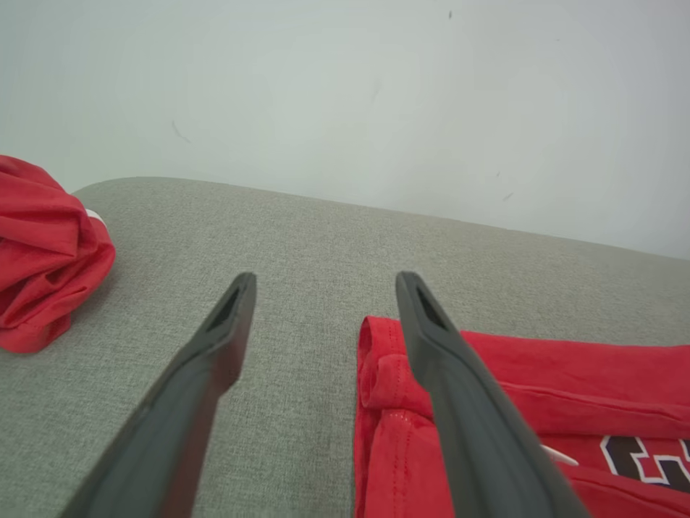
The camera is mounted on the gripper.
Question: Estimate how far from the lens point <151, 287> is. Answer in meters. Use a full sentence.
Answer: The estimated depth of point <151, 287> from the camera is 0.241 m.

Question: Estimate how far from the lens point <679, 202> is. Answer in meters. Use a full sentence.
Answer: The estimated depth of point <679, 202> from the camera is 0.618 m.

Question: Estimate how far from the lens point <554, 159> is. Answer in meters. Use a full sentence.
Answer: The estimated depth of point <554, 159> from the camera is 0.577 m.

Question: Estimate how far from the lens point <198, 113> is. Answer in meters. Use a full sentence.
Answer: The estimated depth of point <198, 113> from the camera is 0.524 m.

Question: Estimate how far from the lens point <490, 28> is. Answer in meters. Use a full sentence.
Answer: The estimated depth of point <490, 28> from the camera is 0.482 m.

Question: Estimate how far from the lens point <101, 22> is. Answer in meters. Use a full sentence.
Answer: The estimated depth of point <101, 22> from the camera is 0.458 m.

